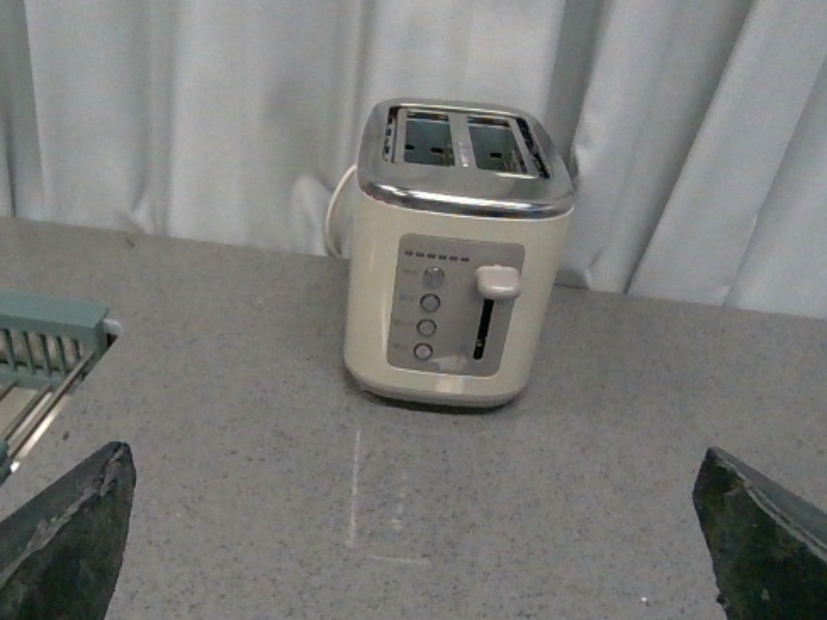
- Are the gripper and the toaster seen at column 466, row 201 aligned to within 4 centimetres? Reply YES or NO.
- NO
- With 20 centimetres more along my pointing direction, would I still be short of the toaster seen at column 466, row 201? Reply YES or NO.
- YES
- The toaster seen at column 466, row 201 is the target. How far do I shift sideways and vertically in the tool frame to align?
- right: 6.7 centimetres, down: 7.2 centimetres
